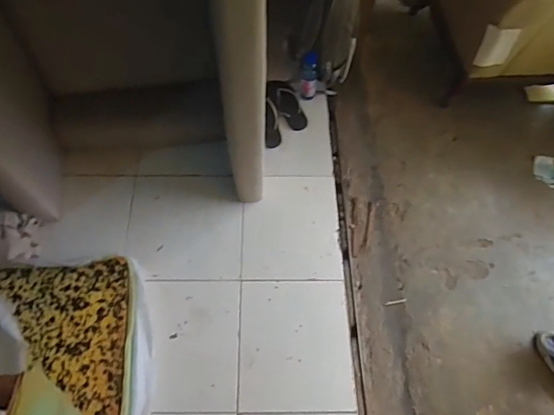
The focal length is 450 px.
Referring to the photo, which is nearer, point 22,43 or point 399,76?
point 22,43

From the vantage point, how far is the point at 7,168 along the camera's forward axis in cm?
143.8

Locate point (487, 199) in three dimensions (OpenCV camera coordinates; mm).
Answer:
(770, -31, 1635)

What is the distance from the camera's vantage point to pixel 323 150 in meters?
1.663

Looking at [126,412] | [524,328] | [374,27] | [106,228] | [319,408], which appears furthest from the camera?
[374,27]

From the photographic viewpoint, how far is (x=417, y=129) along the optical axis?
71.71 inches

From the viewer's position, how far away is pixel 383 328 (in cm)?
144.3

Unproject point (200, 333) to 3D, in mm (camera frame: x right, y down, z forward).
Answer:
(-237, 390, 1387)

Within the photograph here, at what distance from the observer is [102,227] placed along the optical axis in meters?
1.655

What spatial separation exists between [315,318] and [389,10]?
1438mm

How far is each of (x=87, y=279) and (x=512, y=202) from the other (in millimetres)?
1466

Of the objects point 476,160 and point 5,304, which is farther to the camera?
point 476,160

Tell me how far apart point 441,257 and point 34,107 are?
1.463m

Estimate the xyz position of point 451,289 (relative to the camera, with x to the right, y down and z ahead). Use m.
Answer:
(0.590, 0.279, 1.510)

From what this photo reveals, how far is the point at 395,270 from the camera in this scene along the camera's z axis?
1.529m

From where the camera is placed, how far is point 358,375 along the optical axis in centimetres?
136.2

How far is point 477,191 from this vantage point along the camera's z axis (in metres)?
1.643

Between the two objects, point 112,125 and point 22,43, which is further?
point 112,125

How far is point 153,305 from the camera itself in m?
1.405

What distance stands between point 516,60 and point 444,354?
3.298ft

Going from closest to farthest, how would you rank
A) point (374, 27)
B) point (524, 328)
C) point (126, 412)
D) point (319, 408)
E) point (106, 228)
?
point (126, 412) → point (319, 408) → point (524, 328) → point (106, 228) → point (374, 27)

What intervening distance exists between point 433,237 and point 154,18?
4.202 ft

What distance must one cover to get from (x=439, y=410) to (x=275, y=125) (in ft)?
3.553
